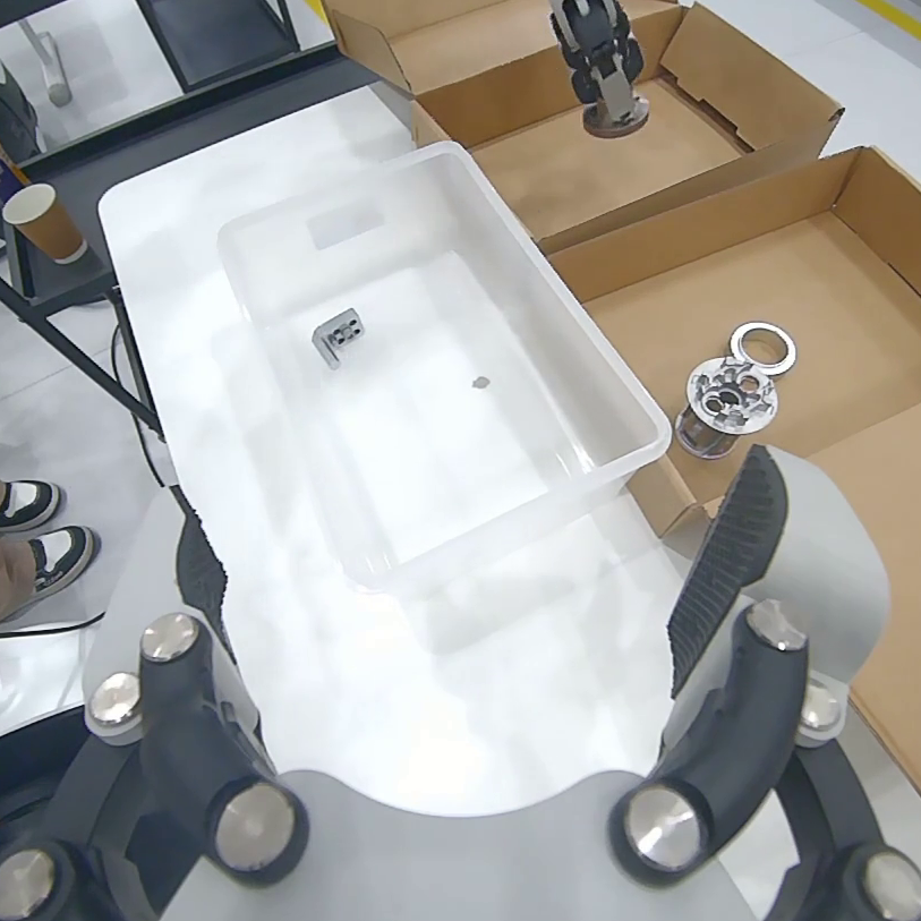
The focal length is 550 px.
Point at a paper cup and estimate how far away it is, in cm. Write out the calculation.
Location: (35, 207)
Endpoints: (20, 190), (68, 262)
Apparent size = √((68 − 20)² + (262 − 190)²) = 87 px
Physical size ≈ 14.7 cm
Depth = focal length × physical size ÷ apparent size = 550 × 14.7 ÷ 87 = 92.9 cm
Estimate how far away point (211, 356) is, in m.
0.454
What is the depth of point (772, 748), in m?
0.065
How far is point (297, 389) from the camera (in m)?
0.431
